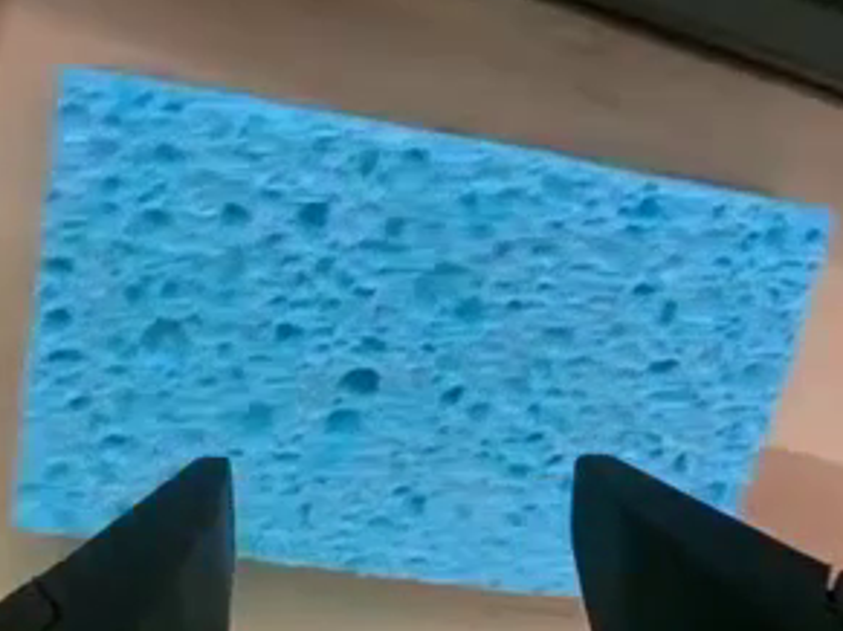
<question>For the blue sponge located at (x=383, y=308), is its width over 10 cm?</question>
<answer>no</answer>
<question>Longest visible extent of the blue sponge located at (x=383, y=308)?</question>
<answer>Estimated 10.1 cm.</answer>
<question>Give me the depth of the blue sponge located at (x=383, y=308).</question>
<answer>Roughly 12.4 cm.</answer>
